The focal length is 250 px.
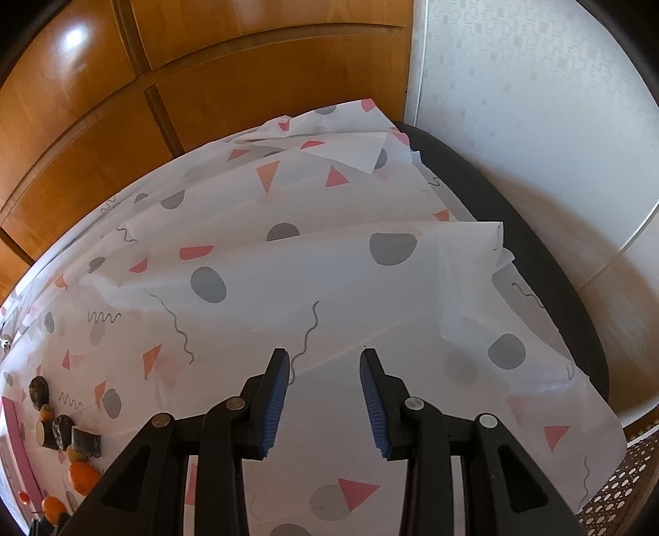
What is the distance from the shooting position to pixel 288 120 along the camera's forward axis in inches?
10.53

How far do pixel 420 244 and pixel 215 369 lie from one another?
0.565 ft

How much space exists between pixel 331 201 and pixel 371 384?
0.193 meters

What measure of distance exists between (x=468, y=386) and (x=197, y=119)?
0.423 meters

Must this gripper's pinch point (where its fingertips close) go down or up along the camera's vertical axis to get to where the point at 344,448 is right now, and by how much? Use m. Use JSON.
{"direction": "down", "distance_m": 0.071}

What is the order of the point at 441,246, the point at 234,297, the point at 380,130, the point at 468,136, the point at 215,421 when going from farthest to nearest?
1. the point at 468,136
2. the point at 380,130
3. the point at 234,297
4. the point at 441,246
5. the point at 215,421

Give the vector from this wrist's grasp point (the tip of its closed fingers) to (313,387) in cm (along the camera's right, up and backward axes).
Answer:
(-0.8, -3.2, -3.6)

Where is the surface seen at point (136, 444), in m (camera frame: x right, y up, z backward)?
(-0.056, -0.046, -0.048)

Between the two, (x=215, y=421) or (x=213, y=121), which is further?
(x=213, y=121)

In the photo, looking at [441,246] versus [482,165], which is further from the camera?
[482,165]

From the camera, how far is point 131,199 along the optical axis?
0.270 m

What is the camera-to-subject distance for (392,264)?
6.29 inches

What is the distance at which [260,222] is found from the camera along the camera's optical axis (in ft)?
0.776

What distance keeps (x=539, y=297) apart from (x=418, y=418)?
0.226m

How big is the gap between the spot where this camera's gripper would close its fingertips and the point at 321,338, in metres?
0.050

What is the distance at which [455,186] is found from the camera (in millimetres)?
261

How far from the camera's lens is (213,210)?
0.773 ft

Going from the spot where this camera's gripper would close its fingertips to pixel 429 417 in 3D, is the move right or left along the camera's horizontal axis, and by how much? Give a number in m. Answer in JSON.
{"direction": "right", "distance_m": 0.031}

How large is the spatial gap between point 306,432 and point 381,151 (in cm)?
28.0

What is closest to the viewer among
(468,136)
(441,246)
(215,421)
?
(215,421)

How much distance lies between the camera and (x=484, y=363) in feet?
0.504

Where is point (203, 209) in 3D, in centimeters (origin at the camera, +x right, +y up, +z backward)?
(-12.4, 8.1, -23.2)

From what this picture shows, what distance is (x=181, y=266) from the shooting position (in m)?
0.183

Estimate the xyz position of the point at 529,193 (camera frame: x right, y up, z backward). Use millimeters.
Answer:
(268, 123, -233)

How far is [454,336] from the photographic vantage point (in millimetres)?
162

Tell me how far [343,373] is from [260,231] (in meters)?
0.150

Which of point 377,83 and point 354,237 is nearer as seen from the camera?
point 354,237
